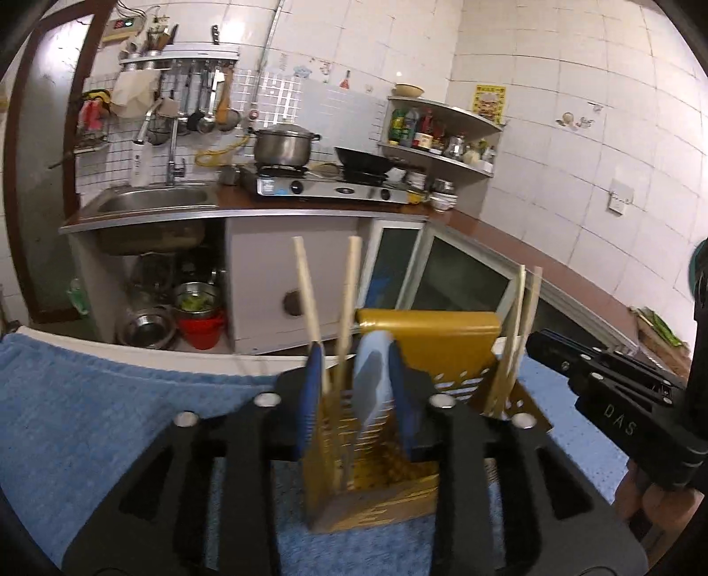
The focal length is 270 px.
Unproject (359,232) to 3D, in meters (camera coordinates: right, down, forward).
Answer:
(0.026, -0.214, 1.165)

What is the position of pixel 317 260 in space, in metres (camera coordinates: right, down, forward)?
(-0.152, -0.092, 1.123)

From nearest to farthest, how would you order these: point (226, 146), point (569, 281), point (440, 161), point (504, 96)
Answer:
point (569, 281) → point (226, 146) → point (504, 96) → point (440, 161)

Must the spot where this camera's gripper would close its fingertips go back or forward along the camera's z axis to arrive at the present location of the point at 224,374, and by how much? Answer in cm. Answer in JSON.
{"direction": "forward", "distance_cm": 13.6}

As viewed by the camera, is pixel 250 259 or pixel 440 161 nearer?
pixel 250 259

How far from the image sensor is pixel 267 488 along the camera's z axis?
49 mm

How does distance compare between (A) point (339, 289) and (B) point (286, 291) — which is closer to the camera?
(B) point (286, 291)

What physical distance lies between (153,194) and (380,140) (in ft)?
4.344

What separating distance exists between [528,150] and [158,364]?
1.800 m

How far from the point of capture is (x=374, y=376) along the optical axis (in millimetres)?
123

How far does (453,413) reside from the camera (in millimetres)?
73

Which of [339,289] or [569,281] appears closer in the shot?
[569,281]

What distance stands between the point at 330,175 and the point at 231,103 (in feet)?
2.051

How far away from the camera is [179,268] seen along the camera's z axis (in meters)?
1.141

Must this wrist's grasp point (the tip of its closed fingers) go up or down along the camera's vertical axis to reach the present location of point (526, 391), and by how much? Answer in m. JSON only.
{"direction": "down", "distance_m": 0.043}

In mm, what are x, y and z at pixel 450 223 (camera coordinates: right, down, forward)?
(455, -277, 1219)

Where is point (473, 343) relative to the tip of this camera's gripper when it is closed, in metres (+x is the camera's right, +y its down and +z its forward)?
(0.079, 0.005, 0.034)

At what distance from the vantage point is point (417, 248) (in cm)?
133.0

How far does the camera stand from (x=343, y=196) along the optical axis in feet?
3.442

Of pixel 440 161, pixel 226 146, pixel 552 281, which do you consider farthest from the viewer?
pixel 440 161

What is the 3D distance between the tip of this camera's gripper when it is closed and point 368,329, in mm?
17

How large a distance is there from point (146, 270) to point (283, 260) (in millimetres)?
753

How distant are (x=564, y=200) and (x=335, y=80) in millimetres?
1411

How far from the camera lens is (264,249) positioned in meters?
0.951

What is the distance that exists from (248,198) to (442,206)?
1064 mm

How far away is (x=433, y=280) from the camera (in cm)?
129.9

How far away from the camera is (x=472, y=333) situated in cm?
16.1
